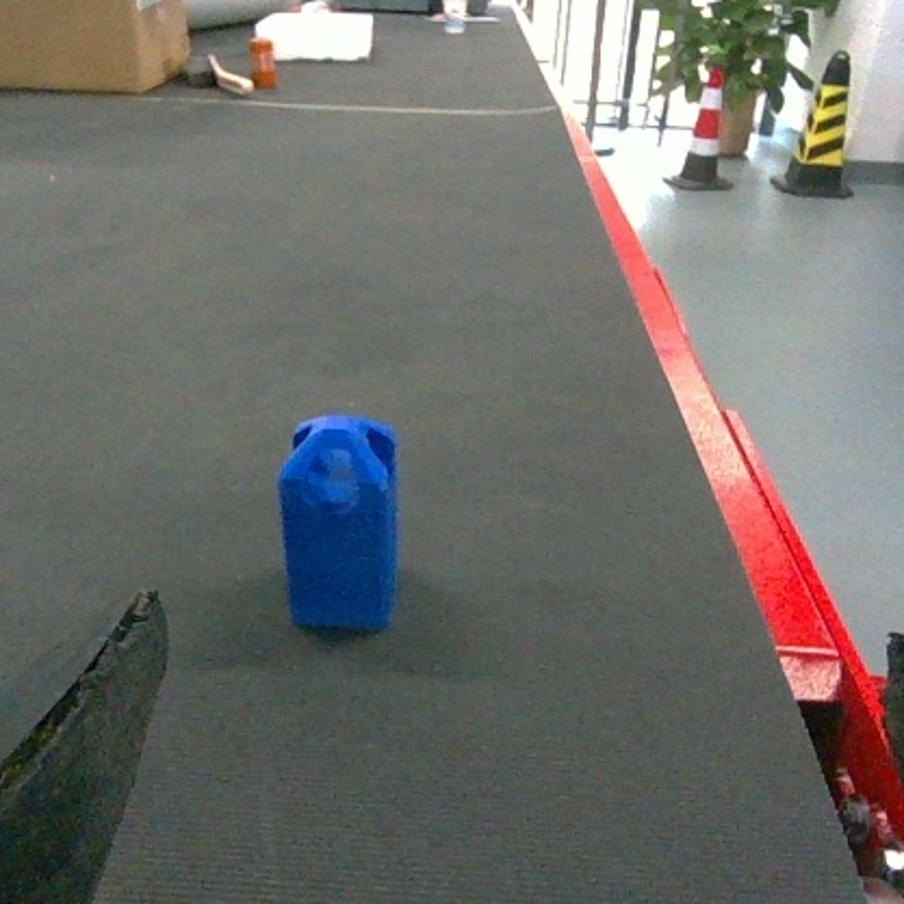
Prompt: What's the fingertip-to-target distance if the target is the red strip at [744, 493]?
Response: The gap is 433 mm.

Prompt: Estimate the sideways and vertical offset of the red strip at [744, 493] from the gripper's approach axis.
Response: Shift 165 mm to the right and 225 mm down.

